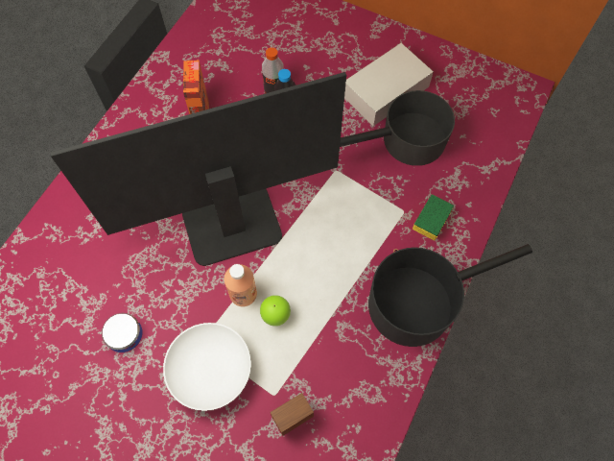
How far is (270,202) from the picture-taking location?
1.53 m

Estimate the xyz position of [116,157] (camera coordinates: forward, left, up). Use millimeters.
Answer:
(1108, 345, 133)

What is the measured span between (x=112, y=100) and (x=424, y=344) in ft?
6.14

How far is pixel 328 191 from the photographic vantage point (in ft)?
5.10

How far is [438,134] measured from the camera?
162.1 centimetres

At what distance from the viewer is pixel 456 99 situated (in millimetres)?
1674

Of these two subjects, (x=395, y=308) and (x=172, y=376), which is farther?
(x=395, y=308)

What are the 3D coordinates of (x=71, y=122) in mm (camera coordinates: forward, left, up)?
(2756, 1061, 486)

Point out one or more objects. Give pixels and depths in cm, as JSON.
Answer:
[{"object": "block", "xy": [292, 414], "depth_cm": 126.2}, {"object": "can", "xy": [122, 332], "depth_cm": 136.6}]

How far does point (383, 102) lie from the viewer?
158.9 cm

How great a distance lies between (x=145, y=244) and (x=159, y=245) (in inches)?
1.40

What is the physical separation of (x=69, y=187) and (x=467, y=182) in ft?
3.33

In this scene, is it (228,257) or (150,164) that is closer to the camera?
(150,164)

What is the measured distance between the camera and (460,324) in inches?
93.54

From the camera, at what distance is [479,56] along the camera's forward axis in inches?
68.32

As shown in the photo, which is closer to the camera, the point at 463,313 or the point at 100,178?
the point at 100,178

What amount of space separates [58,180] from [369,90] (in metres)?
0.84

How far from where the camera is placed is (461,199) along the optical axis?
1.55 meters
